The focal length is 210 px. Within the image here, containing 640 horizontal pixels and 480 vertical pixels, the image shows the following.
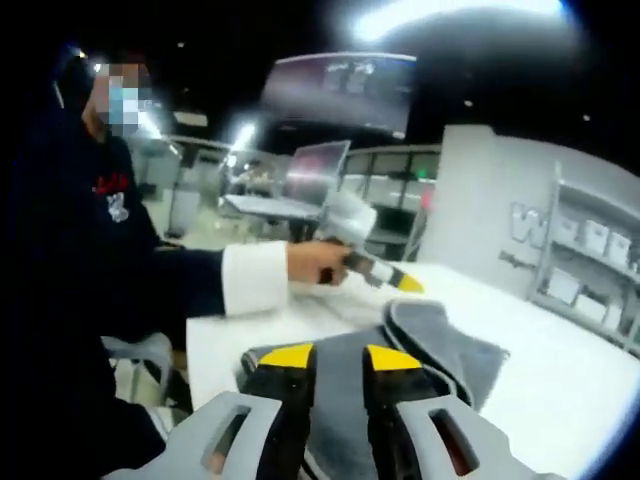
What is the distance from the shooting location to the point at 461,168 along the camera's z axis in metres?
2.295

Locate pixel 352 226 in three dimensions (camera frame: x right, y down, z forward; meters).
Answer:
(0.029, -0.033, 0.306)

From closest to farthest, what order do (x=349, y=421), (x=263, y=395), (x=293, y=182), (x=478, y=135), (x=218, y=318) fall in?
(x=263, y=395)
(x=349, y=421)
(x=218, y=318)
(x=293, y=182)
(x=478, y=135)

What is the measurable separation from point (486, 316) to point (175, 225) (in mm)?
3869

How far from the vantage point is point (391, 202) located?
12.780 ft

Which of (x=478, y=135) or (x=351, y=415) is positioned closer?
(x=351, y=415)

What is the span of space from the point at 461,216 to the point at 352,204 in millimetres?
2622

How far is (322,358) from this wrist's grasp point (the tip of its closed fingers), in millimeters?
94

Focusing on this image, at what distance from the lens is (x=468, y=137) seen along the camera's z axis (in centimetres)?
216.3

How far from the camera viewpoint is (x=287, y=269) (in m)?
0.288

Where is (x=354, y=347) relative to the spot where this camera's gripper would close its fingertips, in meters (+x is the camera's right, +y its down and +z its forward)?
(0.013, 0.056, 0.095)

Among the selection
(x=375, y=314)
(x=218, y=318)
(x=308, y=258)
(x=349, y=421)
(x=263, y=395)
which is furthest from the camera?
(x=375, y=314)

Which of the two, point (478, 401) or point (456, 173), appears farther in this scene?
point (456, 173)

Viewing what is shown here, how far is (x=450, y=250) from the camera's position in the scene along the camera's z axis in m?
2.459

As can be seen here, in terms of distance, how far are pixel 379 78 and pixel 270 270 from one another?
68.3cm

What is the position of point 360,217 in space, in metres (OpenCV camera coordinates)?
(0.041, -0.047, 0.310)

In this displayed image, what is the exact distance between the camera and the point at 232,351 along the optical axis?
19.1cm

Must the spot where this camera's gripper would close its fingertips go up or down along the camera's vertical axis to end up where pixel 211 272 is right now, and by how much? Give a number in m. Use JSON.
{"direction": "up", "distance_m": 0.026}

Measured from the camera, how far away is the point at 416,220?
2.665 metres

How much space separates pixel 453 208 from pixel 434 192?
1.194 ft

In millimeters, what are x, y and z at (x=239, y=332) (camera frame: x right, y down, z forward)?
(-113, 101, 226)

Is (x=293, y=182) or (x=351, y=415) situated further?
(x=293, y=182)

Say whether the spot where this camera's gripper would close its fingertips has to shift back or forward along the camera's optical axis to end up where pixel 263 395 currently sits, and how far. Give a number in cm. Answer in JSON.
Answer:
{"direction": "back", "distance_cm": 6.5}

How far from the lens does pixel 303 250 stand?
297 millimetres

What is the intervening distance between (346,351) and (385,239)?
93.99 inches

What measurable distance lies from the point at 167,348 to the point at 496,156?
130.24 inches

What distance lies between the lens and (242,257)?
0.256 meters
